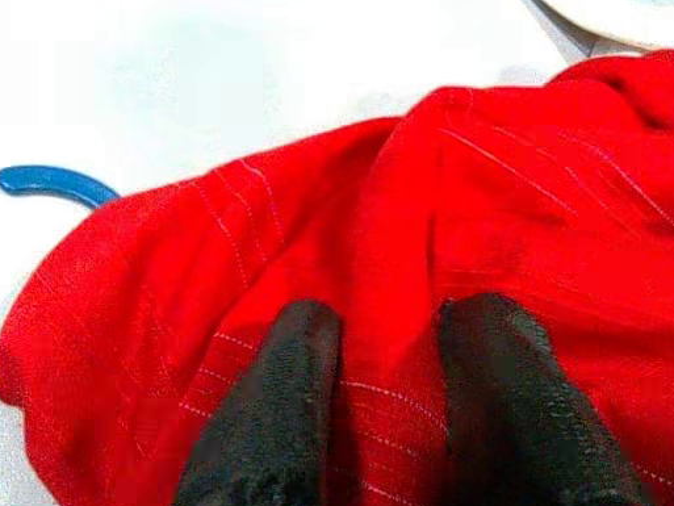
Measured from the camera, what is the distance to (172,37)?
17.7 cm

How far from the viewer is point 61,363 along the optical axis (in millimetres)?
99

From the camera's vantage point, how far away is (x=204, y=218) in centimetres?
11.6

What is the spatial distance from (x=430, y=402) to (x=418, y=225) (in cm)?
4.1

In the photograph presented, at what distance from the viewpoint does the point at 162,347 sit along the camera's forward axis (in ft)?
0.34

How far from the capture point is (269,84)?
181 millimetres

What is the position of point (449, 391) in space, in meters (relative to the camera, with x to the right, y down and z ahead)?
(0.018, 0.023, 0.085)

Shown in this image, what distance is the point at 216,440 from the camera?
6.2cm

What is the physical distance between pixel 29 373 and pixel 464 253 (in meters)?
0.09

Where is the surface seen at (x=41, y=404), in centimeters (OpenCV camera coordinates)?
(-5.5, 2.8, 9.7)

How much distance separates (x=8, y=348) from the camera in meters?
0.10

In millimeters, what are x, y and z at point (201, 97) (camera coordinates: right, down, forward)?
(-43, -49, 168)

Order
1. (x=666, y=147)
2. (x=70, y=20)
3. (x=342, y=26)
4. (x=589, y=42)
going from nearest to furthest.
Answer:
(x=666, y=147) → (x=70, y=20) → (x=342, y=26) → (x=589, y=42)

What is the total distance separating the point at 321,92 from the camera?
0.19 meters

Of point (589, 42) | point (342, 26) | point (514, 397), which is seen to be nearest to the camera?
point (514, 397)

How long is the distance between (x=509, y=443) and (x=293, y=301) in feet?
0.16

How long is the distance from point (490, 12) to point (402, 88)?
8.6 cm

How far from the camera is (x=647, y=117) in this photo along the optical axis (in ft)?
0.55

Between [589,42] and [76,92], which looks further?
[589,42]

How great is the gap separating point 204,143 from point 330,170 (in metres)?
0.05

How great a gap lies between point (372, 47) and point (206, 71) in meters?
0.07

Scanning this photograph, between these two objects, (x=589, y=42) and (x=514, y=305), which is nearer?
(x=514, y=305)

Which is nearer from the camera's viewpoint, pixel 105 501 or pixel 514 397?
pixel 514 397
